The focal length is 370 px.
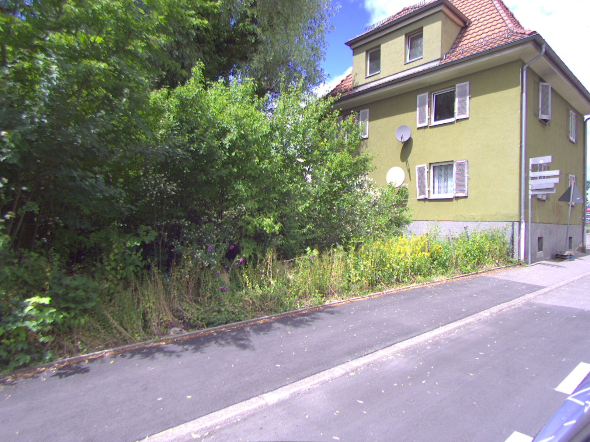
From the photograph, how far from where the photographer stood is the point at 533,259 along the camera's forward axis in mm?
12180

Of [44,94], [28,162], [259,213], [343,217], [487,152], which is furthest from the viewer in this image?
[487,152]

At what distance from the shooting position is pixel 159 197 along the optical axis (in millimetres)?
6096

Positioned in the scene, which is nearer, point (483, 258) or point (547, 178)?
point (483, 258)

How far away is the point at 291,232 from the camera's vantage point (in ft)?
23.4

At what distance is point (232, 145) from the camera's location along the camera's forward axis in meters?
6.17

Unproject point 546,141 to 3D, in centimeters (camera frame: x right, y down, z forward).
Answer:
(924, -283, 1368)

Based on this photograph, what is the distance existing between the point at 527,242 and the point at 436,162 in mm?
4182

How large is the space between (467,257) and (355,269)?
14.7 ft

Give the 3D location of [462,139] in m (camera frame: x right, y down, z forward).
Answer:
(6.05, -2.84, 13.43)

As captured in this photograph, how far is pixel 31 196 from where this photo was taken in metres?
4.21

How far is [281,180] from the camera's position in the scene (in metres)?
6.92

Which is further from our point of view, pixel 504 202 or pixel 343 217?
pixel 504 202

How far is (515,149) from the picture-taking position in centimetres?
1215

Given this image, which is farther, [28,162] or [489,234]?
[489,234]

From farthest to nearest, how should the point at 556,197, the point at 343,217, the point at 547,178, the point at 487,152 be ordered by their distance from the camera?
the point at 556,197, the point at 487,152, the point at 547,178, the point at 343,217

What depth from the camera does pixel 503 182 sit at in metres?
12.4

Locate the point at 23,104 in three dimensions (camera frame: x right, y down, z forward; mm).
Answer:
(-3004, -1235, 3944)

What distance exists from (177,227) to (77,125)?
328 cm

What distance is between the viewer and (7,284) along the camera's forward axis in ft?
14.3

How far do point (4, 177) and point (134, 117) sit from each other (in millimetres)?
1964

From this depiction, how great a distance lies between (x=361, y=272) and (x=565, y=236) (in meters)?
12.8

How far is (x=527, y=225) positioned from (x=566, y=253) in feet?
12.1
